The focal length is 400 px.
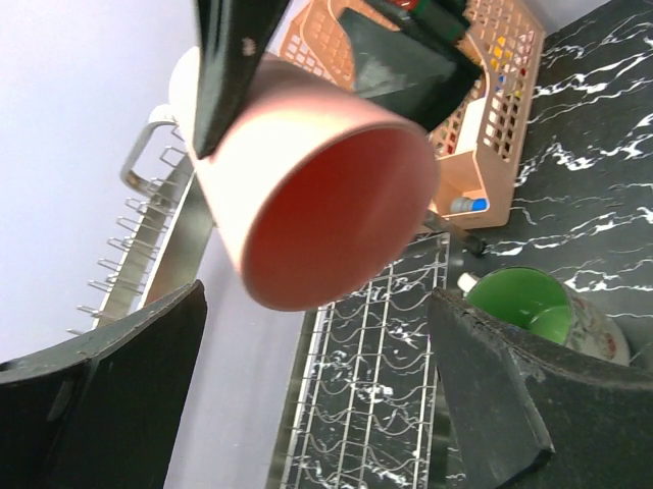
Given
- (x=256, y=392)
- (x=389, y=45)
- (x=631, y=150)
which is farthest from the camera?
(x=256, y=392)

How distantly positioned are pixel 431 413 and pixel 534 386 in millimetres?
460

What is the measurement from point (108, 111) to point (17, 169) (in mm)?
155

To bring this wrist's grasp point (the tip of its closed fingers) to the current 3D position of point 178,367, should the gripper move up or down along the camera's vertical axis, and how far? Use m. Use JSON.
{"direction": "down", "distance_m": 0.018}

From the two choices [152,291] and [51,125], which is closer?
[152,291]

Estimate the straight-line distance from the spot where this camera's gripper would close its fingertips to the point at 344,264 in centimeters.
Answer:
3.5

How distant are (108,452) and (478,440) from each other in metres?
0.086

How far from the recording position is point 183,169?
474mm

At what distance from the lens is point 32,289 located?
535mm

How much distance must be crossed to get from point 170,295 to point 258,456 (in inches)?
24.49

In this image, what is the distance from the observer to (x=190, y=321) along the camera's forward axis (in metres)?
0.133

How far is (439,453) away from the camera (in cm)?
45.6

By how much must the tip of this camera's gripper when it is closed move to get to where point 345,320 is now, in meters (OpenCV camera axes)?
(0.048, 0.108, 0.548)

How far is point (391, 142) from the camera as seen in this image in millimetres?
153

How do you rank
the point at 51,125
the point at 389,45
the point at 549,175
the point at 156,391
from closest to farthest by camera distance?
the point at 156,391
the point at 389,45
the point at 549,175
the point at 51,125

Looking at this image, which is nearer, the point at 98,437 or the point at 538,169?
the point at 98,437

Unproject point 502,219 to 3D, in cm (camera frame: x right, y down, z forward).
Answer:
(23.3, -3.5, 50.5)

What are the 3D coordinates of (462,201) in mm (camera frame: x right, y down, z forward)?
(195, -63, 543)

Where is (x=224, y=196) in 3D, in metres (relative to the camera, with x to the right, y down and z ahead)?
(-0.033, -0.018, 0.139)

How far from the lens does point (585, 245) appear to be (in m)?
0.420

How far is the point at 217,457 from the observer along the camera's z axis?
2.043ft

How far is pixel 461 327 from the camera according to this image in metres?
0.111

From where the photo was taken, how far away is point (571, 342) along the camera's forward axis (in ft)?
0.971

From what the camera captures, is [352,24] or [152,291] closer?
[352,24]

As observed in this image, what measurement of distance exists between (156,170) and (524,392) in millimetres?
663

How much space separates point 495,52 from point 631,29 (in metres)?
0.150

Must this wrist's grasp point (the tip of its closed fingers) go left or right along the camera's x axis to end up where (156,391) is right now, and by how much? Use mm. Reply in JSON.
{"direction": "left", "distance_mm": 42}
